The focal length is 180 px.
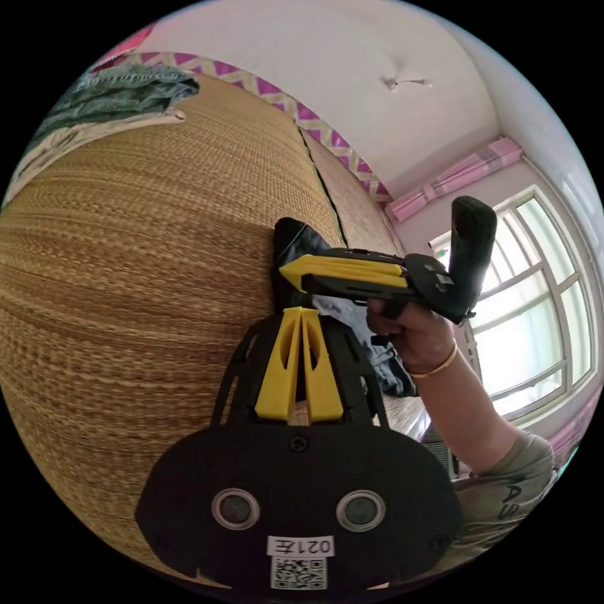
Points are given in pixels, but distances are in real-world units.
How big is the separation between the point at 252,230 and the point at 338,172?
112.2 centimetres

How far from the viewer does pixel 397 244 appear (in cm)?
140.1

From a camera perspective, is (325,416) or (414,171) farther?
(414,171)

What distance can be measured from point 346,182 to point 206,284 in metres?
1.20

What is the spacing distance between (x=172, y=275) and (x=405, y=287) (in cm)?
18.4

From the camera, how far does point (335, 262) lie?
12.7 cm

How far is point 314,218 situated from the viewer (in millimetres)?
347

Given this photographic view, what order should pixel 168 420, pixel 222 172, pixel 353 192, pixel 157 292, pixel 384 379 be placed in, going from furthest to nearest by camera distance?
pixel 353 192 > pixel 384 379 > pixel 222 172 > pixel 157 292 > pixel 168 420

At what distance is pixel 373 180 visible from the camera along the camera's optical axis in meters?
1.64

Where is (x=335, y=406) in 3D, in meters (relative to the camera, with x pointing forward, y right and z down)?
(0.062, 0.012, 0.040)

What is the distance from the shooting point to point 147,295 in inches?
4.09

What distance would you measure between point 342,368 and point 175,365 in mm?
116

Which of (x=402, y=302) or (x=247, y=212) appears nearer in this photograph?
(x=402, y=302)

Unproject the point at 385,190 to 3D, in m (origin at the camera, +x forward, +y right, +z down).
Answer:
(1.776, 0.990, -1.413)

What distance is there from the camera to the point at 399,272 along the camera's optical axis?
12.3cm

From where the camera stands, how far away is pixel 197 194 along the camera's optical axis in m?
0.17

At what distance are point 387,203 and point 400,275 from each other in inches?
96.85

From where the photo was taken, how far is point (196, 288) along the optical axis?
0.446ft

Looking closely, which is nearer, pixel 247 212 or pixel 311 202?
pixel 247 212

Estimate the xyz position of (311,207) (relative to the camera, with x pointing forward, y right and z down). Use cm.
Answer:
(36.0, 1.5, -21.8)

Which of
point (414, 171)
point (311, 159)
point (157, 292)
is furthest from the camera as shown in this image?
point (414, 171)

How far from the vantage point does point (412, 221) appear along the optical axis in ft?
5.58

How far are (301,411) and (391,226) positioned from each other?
6.802 ft
